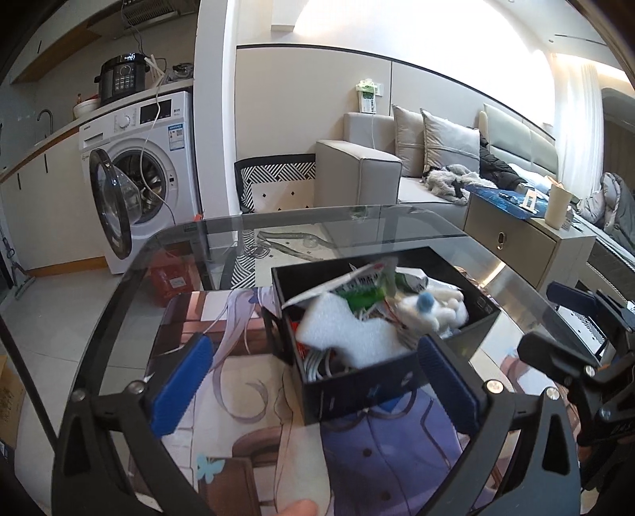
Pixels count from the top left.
What's nearer the camera in this picture, point (418, 354) or point (118, 163)? Answer: point (418, 354)
how far away is point (460, 106) from the camera in this shot
Answer in mm. A rough figure will do. Say it as you would aloud. Answer: one thousand four hundred twenty millimetres
At what distance from the camera does point (126, 363) appear, in mm? A rough figure will do. Say it as you would aloud. Answer: one hundred eighty-eight millimetres
Depth-wise, how much farther is point (261, 201) than point (422, 316), in mm? A rough figure will do. Say it as you would aloud. Answer: one thousand four hundred twenty-eight millimetres
Depth to point (311, 220), please. Answer in mm. A rough figure will do. Say it as you would aloud. Answer: five hundred thirty-three millimetres
Between point (460, 106) and point (311, 220), what's the distance, in mm? A rough figure will do. Say it as you would aloud. Answer: one thousand nine hundred millimetres
